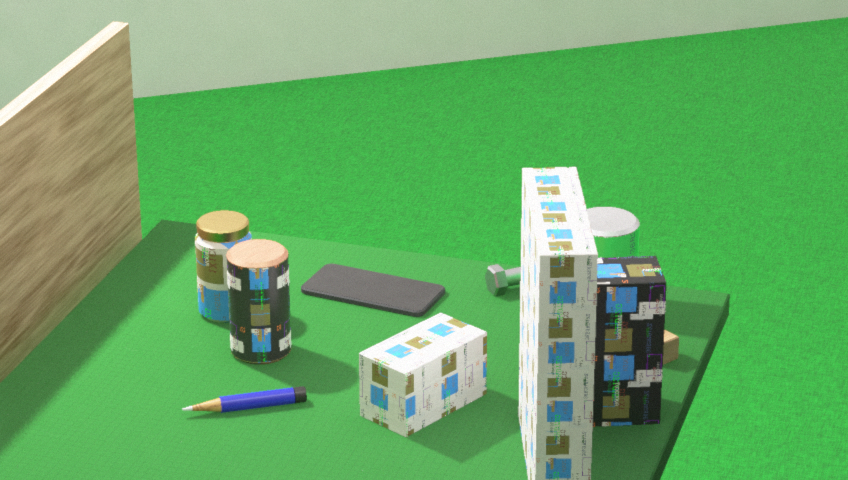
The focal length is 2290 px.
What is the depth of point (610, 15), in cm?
514.8
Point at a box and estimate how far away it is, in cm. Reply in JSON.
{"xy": [629, 341], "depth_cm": 230.0}
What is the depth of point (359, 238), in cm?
424.7
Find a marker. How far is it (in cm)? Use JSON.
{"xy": [253, 400], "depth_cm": 236.7}
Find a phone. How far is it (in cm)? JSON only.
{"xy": [373, 290], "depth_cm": 260.7}
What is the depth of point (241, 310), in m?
2.437
